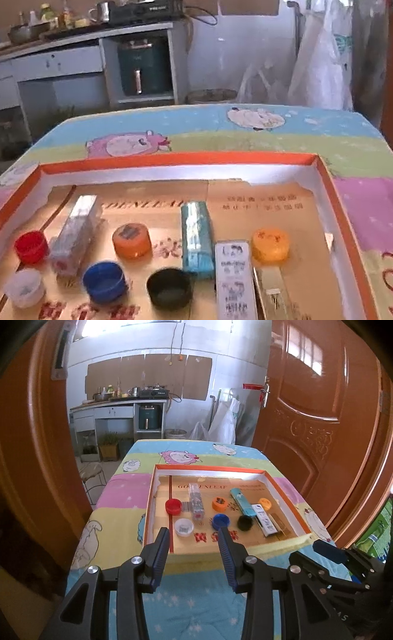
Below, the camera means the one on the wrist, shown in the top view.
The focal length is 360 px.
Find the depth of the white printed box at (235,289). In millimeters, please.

Approximately 218 millimeters.

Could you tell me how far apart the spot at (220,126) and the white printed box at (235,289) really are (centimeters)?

Approximately 33.8 centimeters.

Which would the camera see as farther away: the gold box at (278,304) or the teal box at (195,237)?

The teal box.

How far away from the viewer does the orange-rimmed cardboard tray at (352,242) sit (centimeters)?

Approximately 23.1 centimeters.

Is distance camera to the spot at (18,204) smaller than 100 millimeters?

No.

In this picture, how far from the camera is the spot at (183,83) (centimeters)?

Approximately 185.8 centimeters.

